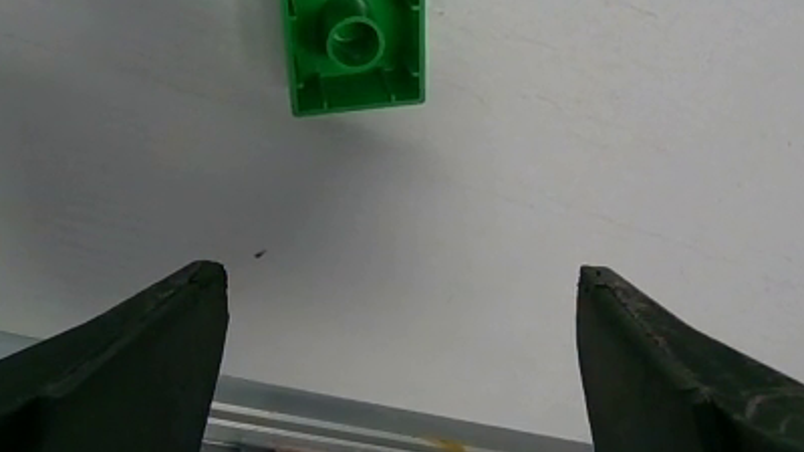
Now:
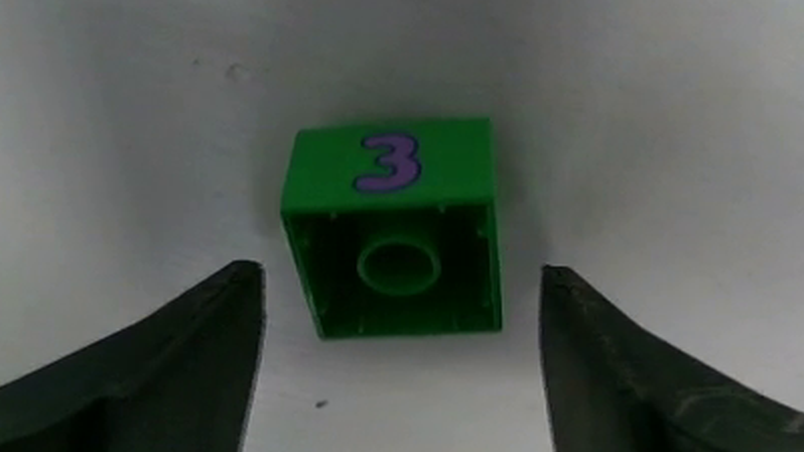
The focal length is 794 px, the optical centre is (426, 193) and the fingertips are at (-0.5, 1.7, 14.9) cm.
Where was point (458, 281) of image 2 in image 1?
[396, 56]
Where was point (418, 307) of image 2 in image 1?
[366, 81]
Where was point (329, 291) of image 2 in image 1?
[302, 74]
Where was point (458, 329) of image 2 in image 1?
[394, 101]
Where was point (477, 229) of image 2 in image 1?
[412, 6]
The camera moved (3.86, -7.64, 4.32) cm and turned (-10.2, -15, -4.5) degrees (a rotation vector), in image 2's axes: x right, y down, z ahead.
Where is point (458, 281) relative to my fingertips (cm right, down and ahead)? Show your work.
Match in image 1: (396, 56)
Lens distortion: small
Corrected for the turn = (396, 56) rotated by (10.2, 15, 4.5) degrees = (629, -96)
Parallax in y = -96 - 281 = -377 px
Pixels from centre = -96 - 193 = -289 px
Depth = (focal length * move down - pixels from centre * move ahead) / parallax = (794 * (-7.64) - (-289) * 4.32) / (-377) = (-6066.16 - (-1248.48)) / (-377) = -4817.68 / (-377) = 12.8 cm
Right of the camera = (x - centre x) * depth / focal length = (458 - 426) * 12.8 / 794 = 0.5 cm
Down from the camera = (y - centre y) * depth / focal length = (281 - 193) * 12.8 / 794 = 1.4 cm
Offset = (right, down, depth) - fingertips = (0.5, 1.4, 12.8) - (-0.5, 1.7, 14.9) = (1.0, -0.3, -2.1) cm
Between the fingers? no
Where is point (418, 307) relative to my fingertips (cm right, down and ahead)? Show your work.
Match in image 1: (366, 81)
Lens distortion: small
Corrected for the turn = (366, 81) rotated by (10.2, 15, 4.5) degrees = (594, -69)
Parallax in y = -69 - 307 = -376 px
Pixels from centre = -69 - 193 = -262 px
Depth = (focal length * move down - pixels from centre * move ahead) / parallax = (794 * (-7.64) - (-262) * 4.32) / (-376) = (-6066.16 - (-1131.84)) / (-376) = -4934.32 / (-376) = 13.1 cm
Right of the camera = (x - centre x) * depth / focal length = (418 - 426) * 13.1 / 794 = -0.1 cm
Down from the camera = (y - centre y) * depth / focal length = (307 - 193) * 13.1 / 794 = 1.9 cm
Offset = (right, down, depth) - fingertips = (-0.1, 1.9, 13.1) - (-0.5, 1.7, 14.9) = (0.4, 0.2, -1.8) cm
Between the fingers? maybe
